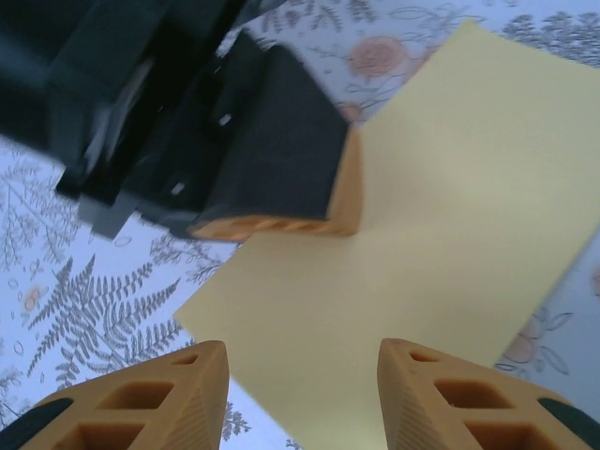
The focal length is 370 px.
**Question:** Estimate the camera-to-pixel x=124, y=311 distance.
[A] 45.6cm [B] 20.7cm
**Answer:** B

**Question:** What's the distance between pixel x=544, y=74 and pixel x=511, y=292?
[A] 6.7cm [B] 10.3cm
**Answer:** B

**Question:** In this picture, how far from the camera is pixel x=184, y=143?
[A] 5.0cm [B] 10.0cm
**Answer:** B

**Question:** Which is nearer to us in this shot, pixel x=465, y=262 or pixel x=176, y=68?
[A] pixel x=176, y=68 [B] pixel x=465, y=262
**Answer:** A

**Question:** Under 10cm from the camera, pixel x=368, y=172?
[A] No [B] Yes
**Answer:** A

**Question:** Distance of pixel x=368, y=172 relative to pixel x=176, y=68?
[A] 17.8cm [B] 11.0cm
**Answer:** B

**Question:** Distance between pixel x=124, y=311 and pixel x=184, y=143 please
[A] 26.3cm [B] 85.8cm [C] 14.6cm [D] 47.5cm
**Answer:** C

